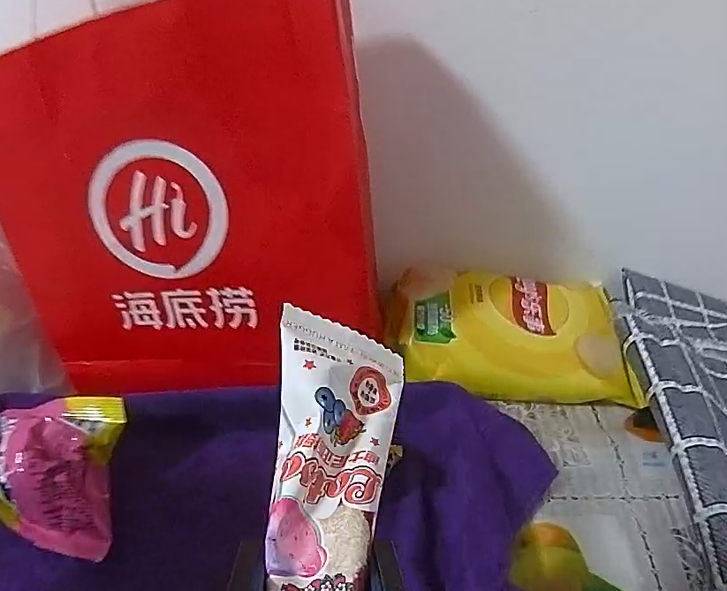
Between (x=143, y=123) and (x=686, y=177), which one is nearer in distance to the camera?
(x=143, y=123)

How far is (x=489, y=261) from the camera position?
432 mm

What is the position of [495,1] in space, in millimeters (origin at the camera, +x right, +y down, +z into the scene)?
(93, -210, 334)

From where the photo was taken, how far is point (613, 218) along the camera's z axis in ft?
1.34

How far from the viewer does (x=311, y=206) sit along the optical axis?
27.5 cm

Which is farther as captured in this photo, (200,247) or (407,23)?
(407,23)

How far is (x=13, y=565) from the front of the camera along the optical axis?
24.7 centimetres

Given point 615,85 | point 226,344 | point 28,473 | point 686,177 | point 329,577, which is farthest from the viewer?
point 686,177

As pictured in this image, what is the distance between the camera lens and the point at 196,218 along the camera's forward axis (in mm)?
283

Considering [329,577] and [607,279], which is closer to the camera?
[329,577]

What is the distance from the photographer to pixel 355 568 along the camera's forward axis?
100 millimetres

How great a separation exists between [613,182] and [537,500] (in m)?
0.26

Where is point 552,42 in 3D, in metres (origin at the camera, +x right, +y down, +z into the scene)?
(0.135, -0.187, 0.347)

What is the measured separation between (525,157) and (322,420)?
0.33 metres

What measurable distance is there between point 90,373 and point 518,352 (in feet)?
0.97

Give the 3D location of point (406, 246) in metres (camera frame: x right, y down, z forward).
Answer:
(0.034, -0.039, 0.429)

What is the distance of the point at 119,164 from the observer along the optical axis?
268 millimetres

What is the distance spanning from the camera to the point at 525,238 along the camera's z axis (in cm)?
42.2

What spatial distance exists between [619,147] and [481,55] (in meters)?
0.12

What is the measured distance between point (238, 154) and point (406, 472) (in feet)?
0.64

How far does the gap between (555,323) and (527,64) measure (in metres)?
0.19

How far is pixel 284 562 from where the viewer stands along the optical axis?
0.329 feet

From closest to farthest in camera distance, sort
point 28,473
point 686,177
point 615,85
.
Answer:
point 28,473, point 615,85, point 686,177
